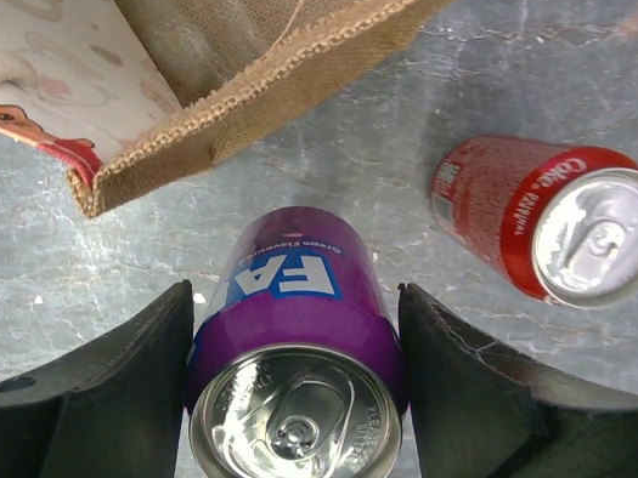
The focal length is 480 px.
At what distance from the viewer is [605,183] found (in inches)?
6.79

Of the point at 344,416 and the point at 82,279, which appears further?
the point at 82,279

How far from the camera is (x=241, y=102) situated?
0.393 ft

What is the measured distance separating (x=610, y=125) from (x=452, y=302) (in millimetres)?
139

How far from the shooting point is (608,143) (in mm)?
285

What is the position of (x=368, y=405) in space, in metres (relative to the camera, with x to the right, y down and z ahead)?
(0.012, 0.041, 0.117)

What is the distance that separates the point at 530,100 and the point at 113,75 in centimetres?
22.1

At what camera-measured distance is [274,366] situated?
0.368 feet

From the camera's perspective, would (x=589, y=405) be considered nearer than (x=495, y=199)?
Yes

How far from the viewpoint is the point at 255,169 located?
0.893ft

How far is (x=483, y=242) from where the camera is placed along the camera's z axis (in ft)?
0.676

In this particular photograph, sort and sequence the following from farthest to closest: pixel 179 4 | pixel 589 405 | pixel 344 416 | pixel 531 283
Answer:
pixel 179 4 > pixel 531 283 > pixel 344 416 > pixel 589 405

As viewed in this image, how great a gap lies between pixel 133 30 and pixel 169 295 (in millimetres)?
178

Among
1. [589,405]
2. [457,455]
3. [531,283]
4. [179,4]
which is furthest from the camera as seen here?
[179,4]

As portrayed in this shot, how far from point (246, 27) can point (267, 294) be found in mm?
179

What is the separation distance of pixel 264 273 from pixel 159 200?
0.158 metres

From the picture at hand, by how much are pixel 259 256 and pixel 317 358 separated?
49 mm

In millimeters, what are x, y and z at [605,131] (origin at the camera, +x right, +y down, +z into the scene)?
(168, -63, 282)

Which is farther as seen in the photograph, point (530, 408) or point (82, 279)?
point (82, 279)

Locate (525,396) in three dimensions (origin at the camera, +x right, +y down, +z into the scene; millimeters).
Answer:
(30, 23, 69)

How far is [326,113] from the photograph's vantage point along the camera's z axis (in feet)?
0.874

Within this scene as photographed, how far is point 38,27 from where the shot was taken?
0.603 ft

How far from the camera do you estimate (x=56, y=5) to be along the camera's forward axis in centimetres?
20.4
